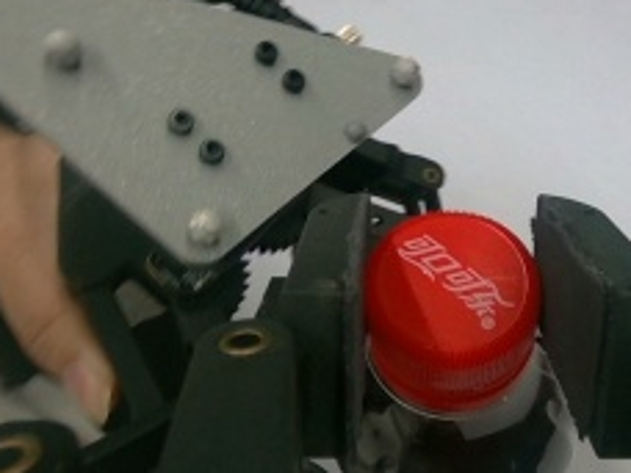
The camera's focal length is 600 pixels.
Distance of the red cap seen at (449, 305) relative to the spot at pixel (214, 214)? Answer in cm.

Approximately 4.3 cm

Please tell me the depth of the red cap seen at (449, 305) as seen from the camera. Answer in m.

Approximately 0.088 m

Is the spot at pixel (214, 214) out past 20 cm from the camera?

Nope

